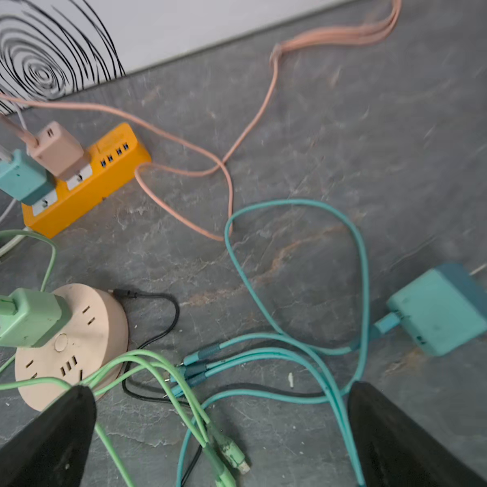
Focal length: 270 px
**From the wrist camera's view, which side of the orange power strip faces away from the gripper: right or left?
[a] right [b] left**
[b] left

**Sliding the teal adapter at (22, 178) away from the orange power strip? Push it left or right, as the camera sees it?
[a] right [b] left**
[b] left

**If you cut the photo in half but wanted to keep the teal adapter, which half would you throw away, left or right?
[a] left [b] right**
[b] right

**If objects in the photo were listed from top to bottom, which of the round beige socket or the orange power strip would come later?
[a] the round beige socket [b] the orange power strip**
[a] the round beige socket

**Which side of centre would the round beige socket appear on in a copy of this photo wrongly mirrored left-to-right twice, right or left?
[a] left [b] right**
[a] left

